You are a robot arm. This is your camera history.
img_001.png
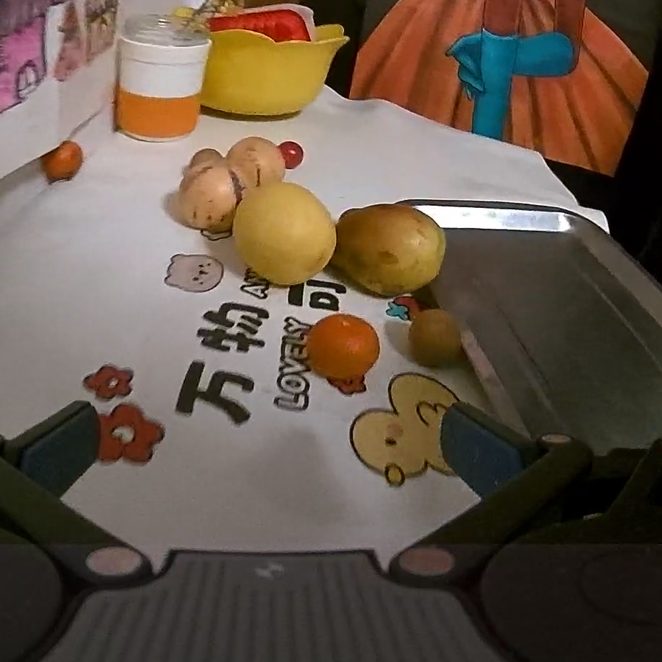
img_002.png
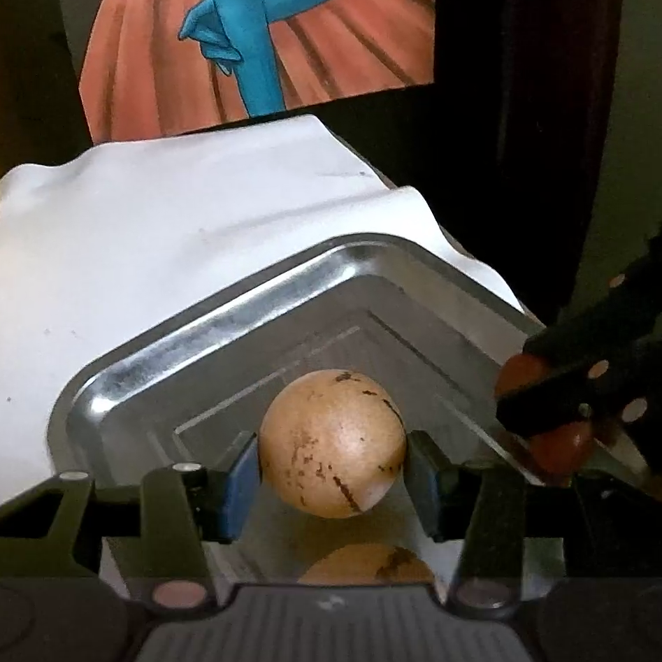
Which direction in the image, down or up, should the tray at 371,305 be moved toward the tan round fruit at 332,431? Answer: down
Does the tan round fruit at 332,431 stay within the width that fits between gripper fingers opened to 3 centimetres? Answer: no
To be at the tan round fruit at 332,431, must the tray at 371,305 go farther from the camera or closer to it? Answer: closer
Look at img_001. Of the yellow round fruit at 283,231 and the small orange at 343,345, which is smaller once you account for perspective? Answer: small orange
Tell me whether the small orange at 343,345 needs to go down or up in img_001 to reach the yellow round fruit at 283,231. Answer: up
